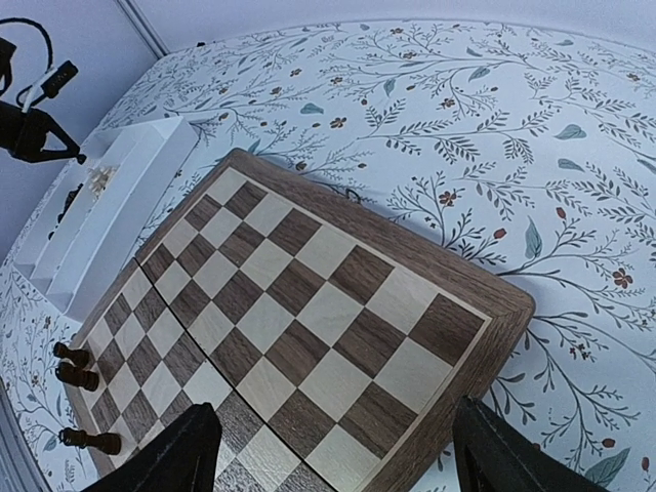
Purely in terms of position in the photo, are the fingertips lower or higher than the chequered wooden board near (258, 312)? lower
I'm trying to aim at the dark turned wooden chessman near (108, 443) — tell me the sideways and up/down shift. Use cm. left 16.0; down 12.2
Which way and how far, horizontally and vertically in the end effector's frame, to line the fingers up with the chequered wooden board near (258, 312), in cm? left 4.6; down 4.4
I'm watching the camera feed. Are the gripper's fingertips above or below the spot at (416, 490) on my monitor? above
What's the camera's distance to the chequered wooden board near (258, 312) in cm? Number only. 21.7
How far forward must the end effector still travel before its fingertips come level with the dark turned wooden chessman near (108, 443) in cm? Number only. 4.8
